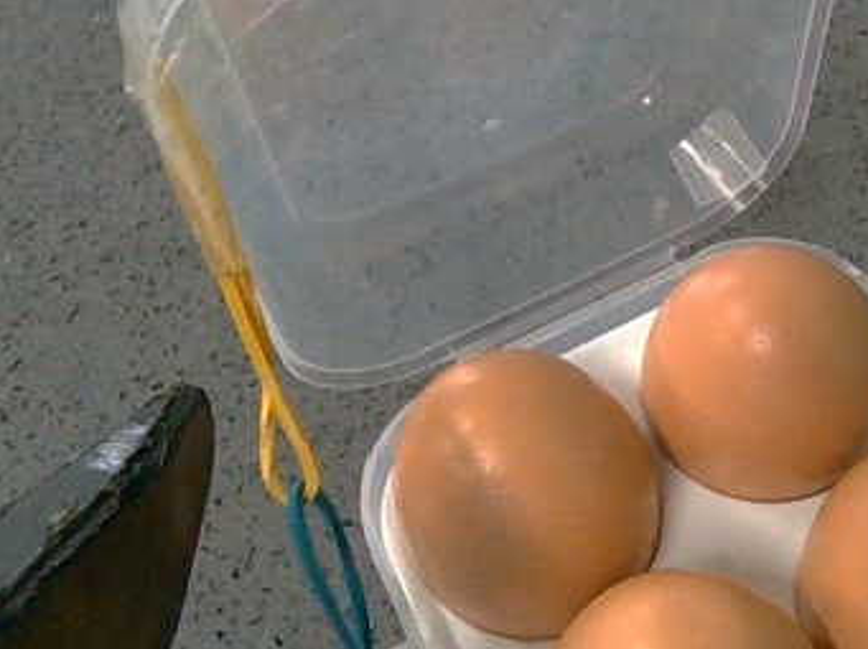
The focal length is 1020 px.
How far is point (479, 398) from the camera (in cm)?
15.4
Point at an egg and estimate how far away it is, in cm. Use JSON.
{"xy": [523, 484], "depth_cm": 14.7}
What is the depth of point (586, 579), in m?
0.15
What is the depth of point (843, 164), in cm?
26.0
